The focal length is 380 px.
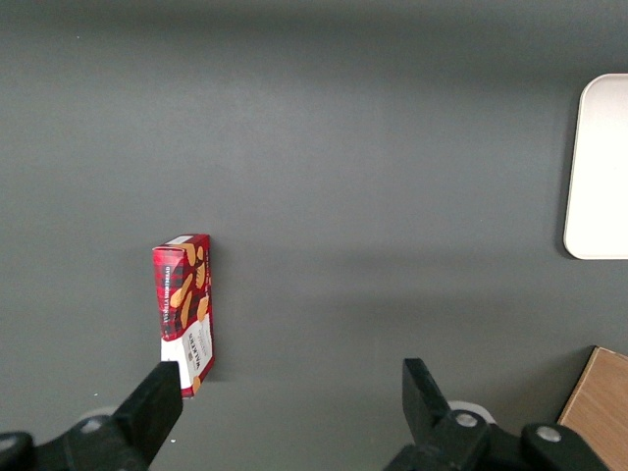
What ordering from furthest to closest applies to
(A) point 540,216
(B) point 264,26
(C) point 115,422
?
1. (A) point 540,216
2. (B) point 264,26
3. (C) point 115,422

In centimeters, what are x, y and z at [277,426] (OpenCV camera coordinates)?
(-6.1, 28.8, 58.8)

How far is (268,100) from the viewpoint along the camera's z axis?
0.512 m

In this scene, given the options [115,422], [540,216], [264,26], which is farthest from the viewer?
[540,216]

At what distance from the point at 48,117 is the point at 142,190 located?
15.6cm

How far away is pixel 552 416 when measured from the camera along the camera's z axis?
0.617 m

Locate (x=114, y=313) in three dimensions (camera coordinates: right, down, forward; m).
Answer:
(-0.295, 0.106, 0.552)

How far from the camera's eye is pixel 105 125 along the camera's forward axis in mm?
513

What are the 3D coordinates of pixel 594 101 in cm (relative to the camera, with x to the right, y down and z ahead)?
(38.0, -19.1, 51.9)

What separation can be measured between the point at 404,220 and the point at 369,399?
0.281 m

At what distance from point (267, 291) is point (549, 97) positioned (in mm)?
477

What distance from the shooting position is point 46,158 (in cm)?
51.8

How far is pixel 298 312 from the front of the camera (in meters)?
0.560

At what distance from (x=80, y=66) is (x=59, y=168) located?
13.9cm

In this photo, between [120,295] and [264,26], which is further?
[120,295]

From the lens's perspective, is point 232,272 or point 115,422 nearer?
point 115,422

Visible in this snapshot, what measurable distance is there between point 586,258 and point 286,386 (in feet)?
1.584

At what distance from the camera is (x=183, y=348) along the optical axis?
1.553ft

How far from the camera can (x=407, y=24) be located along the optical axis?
1.638 feet

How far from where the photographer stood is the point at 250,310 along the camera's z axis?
558 mm

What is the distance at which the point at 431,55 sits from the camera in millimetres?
506

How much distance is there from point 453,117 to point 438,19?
12.8cm

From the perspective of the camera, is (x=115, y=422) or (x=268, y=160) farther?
(x=268, y=160)
